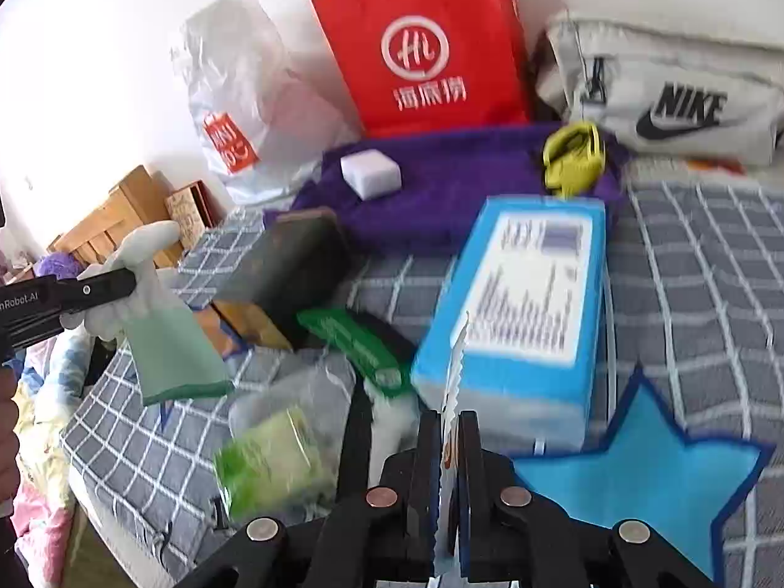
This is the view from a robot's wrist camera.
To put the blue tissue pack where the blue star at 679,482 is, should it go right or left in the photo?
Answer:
right
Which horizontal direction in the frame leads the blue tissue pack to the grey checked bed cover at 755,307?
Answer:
right
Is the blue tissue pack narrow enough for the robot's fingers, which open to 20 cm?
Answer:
yep
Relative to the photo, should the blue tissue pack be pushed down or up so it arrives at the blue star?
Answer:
down
